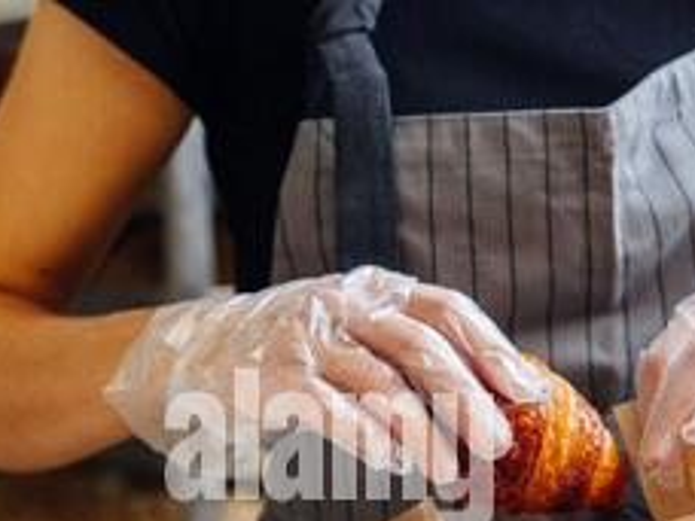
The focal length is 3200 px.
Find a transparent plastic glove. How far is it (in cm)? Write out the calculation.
Pixel: (333, 370)
Edges: (123, 361), (547, 382)
Size in pixels = sqrt((547 - 123)**2 + (382 - 361)**2) = 425 px
True size ~ 17.8 cm
Distance from the camera = focal length * true size / size in pixels = 3200 * 17.8 / 425 = 134.0 cm
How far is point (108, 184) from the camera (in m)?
1.591
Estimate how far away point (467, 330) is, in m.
1.325
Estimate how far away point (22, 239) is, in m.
1.593
